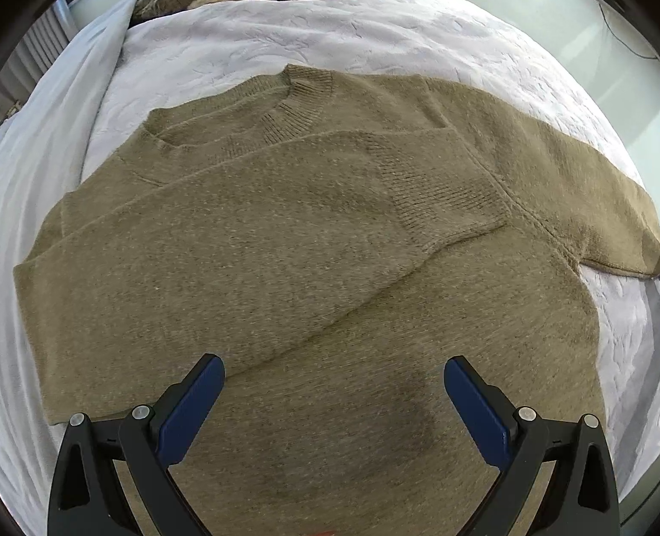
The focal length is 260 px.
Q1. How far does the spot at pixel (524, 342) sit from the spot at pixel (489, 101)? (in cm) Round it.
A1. I'd say 24 centimetres.

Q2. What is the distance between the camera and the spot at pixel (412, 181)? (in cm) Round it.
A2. Estimated at 17 centimetres.

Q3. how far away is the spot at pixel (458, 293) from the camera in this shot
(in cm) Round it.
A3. I'd estimate 15 centimetres.

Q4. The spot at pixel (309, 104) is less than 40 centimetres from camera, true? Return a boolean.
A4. True

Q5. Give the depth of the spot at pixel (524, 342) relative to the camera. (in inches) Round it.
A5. About 5 inches.

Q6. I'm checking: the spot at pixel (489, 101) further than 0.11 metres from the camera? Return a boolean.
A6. True

